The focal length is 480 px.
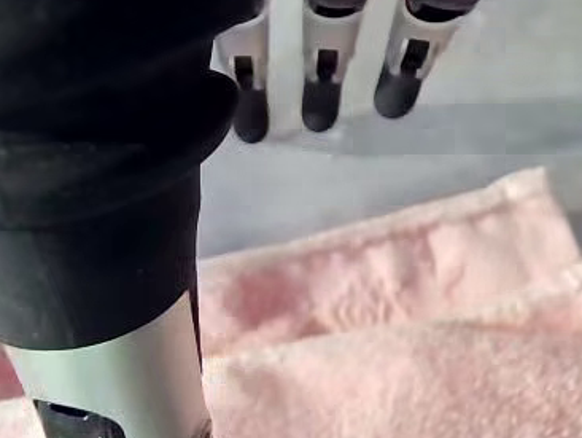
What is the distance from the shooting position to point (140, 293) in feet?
0.226

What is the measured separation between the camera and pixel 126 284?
0.067m

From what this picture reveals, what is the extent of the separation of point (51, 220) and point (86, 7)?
25 millimetres

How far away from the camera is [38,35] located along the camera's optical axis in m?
0.045

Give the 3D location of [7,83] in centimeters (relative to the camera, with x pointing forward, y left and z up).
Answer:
(4.7, 2.8, 1.4)

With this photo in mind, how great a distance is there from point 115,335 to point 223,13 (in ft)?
0.155

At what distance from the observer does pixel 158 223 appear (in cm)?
6.5

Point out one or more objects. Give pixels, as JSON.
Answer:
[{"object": "towel", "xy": [460, 403]}]

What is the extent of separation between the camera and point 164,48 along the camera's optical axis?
52mm

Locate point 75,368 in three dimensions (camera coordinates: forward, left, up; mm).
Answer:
(71, 32, -22)

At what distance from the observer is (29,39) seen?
0.045 meters

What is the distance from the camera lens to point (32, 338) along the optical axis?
6.8cm

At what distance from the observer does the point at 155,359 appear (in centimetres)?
7.5
